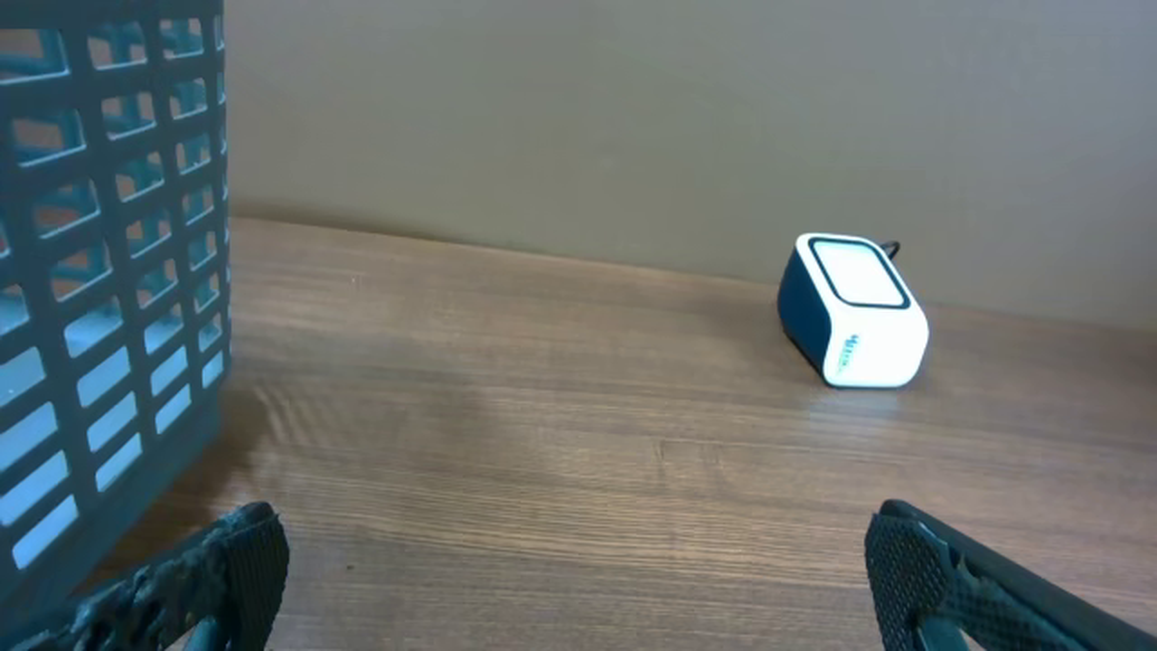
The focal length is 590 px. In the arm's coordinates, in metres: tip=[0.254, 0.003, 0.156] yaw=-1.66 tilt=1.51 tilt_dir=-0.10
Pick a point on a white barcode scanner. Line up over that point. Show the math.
White barcode scanner: at (854, 319)
Where the gripper would land: below the image
Gap right in the image ≈ 0.232 m
Gap up in the image ≈ 0.334 m
Image right, in the arm's axes = (cos(yaw), sin(yaw)) = (cos(-1.66), sin(-1.66)) = (-0.089, -0.996)
Image up, in the arm's axes = (-sin(yaw), cos(yaw)) = (0.996, -0.089)
Move = gap right · image right + gap up · image up = 0.232 · (-0.089, -0.996) + 0.334 · (0.996, -0.089) = (0.312, -0.261) m
Goal = tip + move = (0.254, 0.003) + (0.312, -0.261) = (0.566, -0.258) m
Distance to move = √(0.312² + (-0.261)²) = 0.407 m
Already lined up (within 0.02 m)? 0.407 ≥ 0.02, so no
